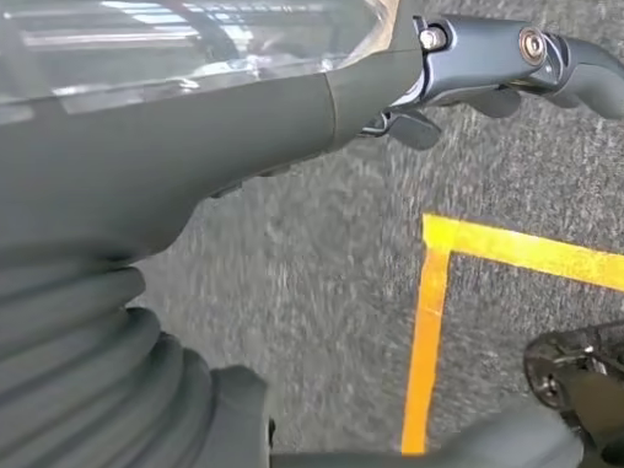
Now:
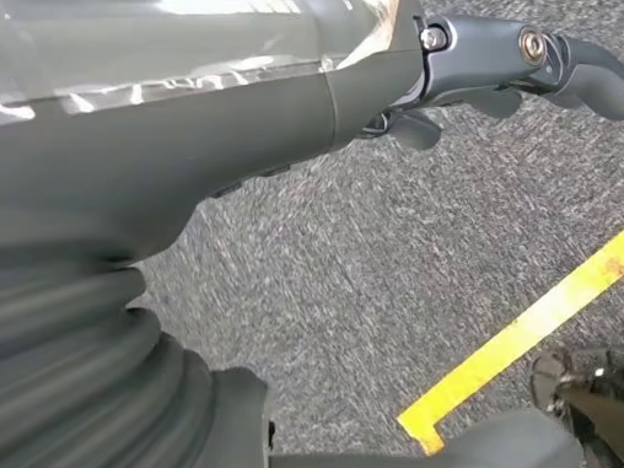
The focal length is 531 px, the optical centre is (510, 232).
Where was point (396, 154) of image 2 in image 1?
hidden
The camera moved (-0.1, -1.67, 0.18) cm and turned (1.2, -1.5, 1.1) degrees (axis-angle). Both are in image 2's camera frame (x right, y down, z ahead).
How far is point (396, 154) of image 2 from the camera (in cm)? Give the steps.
Same point in image 1: hidden, so can't triangulate
Depth ≈ 58.1 cm
